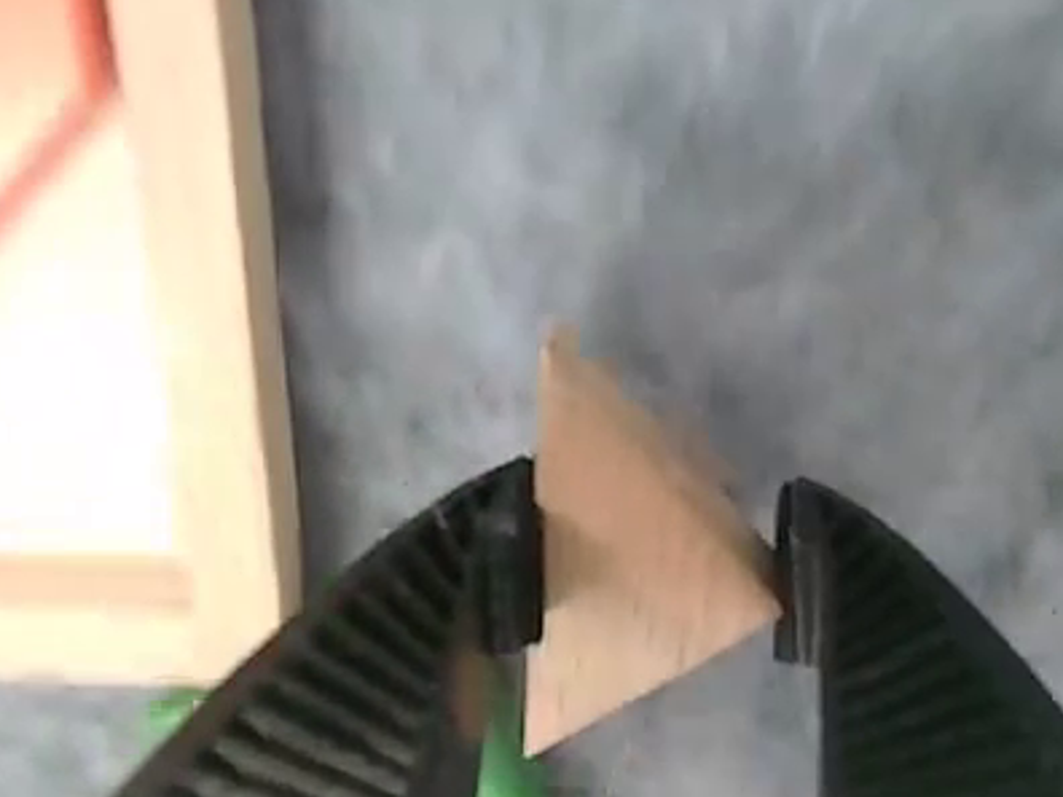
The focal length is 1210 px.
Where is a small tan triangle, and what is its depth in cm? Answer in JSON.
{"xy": [656, 567], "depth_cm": 11.5}
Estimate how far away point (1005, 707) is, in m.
0.093
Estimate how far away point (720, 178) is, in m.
0.119
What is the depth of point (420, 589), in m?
0.104
